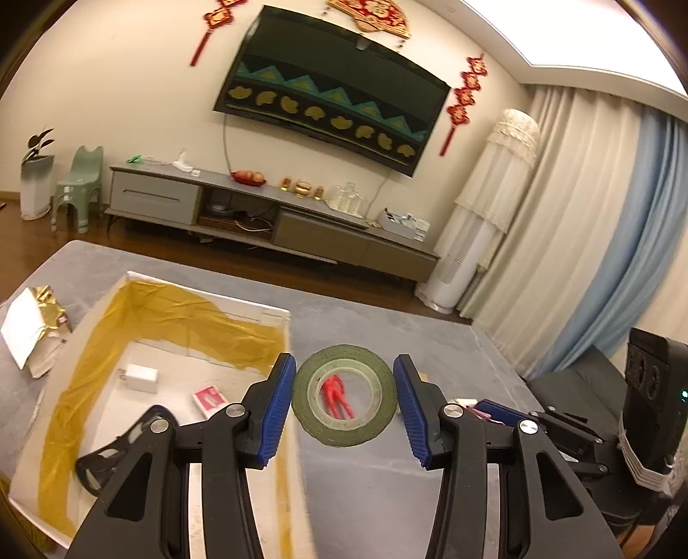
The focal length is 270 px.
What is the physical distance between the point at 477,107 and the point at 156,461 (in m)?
2.487

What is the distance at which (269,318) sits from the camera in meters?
0.314

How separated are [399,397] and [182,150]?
1854 millimetres

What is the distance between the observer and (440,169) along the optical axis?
1.846 m

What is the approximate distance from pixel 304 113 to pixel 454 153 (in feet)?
4.024

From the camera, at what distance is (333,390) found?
0.377 meters

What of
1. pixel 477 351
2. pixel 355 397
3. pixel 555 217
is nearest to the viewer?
pixel 355 397

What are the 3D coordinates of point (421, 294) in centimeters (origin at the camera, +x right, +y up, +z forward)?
(61.9, -2.4, 206.0)

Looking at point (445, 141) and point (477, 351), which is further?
point (445, 141)

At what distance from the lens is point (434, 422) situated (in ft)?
0.243

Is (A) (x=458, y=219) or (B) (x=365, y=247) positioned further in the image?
(A) (x=458, y=219)

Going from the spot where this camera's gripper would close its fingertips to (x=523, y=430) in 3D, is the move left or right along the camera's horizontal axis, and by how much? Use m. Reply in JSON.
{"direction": "right", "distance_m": 0.058}

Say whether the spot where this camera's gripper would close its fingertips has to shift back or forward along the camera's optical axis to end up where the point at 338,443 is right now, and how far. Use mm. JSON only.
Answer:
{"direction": "back", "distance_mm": 32}

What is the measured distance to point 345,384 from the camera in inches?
16.36

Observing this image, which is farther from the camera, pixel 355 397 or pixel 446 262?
pixel 446 262

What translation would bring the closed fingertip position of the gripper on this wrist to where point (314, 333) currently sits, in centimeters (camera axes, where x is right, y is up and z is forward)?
(-5.5, -4.6, 36.9)

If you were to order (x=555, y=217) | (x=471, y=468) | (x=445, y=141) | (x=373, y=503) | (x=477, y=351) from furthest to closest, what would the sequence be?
(x=445, y=141) → (x=555, y=217) → (x=477, y=351) → (x=373, y=503) → (x=471, y=468)

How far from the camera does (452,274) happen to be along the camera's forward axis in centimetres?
189.3

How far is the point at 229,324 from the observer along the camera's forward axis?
0.308 m

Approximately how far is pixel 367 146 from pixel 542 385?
5.509 ft

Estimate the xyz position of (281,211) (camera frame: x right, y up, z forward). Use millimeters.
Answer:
(-345, 446, 1402)

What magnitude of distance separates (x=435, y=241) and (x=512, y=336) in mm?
1043

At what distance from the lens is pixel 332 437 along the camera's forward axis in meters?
0.100

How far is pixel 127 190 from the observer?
3.432 feet

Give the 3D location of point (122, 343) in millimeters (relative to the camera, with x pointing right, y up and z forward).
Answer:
(-291, -68, 253)

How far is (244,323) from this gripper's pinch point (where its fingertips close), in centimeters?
22.0

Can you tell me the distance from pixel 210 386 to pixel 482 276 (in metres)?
2.115
